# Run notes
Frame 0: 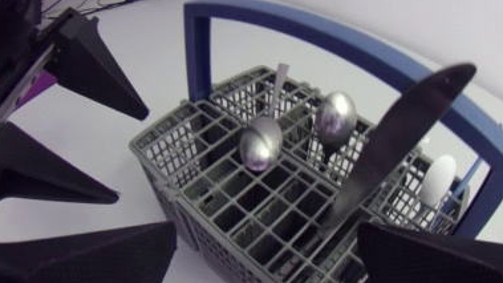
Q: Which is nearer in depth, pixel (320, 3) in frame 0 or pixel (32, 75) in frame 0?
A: Pixel (32, 75) in frame 0
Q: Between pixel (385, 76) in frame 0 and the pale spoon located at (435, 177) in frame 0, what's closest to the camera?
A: Pixel (385, 76) in frame 0
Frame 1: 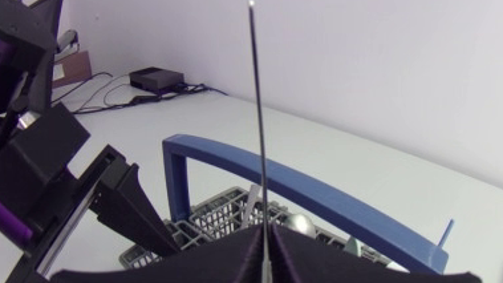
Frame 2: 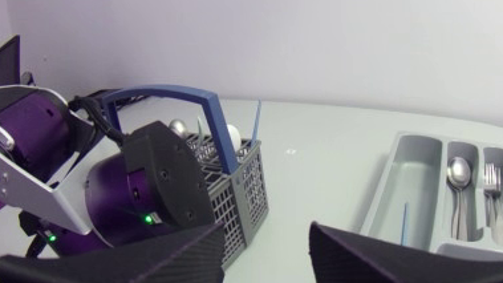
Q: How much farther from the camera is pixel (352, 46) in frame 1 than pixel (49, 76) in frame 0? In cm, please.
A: 11.2 centimeters
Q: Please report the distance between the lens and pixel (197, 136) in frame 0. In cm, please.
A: 22.3 centimeters
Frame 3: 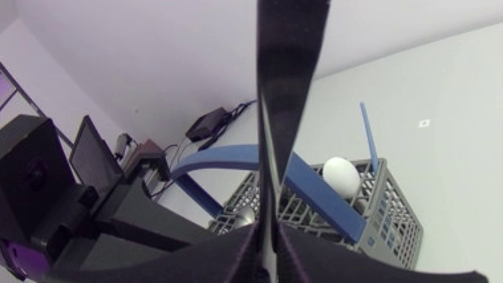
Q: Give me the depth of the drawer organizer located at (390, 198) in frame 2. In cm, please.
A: 40.8 centimeters
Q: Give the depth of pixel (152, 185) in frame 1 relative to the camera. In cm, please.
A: 53.6 centimeters
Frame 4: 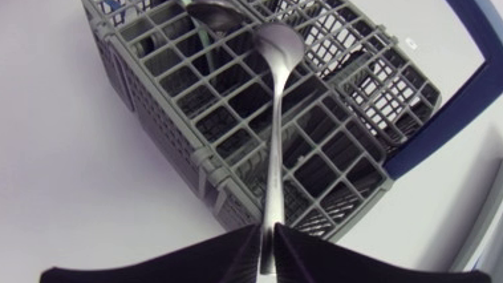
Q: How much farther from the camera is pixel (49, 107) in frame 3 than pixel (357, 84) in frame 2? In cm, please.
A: 167.2 centimeters
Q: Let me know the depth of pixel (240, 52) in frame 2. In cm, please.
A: 88.8 centimeters
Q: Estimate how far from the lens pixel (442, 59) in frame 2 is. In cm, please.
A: 59.3 centimeters
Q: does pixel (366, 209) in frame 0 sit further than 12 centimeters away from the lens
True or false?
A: True
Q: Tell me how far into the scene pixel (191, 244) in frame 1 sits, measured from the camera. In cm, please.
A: 24.7 centimeters
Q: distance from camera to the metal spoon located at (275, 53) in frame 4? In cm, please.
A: 14.6 centimeters
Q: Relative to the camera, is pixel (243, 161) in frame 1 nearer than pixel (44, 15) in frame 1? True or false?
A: True
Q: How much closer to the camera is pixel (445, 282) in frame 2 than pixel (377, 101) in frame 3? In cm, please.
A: 49.5 centimeters
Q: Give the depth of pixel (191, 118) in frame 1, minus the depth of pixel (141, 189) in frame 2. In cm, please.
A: 66.9 centimeters
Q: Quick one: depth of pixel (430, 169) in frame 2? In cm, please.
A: 45.3 centimeters
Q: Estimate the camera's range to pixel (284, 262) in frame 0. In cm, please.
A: 16.0 centimeters
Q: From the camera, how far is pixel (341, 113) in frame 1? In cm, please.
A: 72.6 centimeters
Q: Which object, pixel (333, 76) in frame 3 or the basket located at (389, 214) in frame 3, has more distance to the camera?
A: Pixel (333, 76) in frame 3
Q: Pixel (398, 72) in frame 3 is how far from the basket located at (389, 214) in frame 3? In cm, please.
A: 41.9 centimeters
